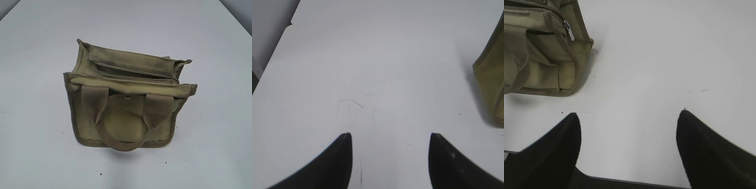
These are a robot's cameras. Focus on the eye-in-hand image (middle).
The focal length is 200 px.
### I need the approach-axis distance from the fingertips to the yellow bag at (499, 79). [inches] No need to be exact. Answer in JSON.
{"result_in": 11}

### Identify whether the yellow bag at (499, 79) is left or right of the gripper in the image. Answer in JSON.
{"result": "right"}

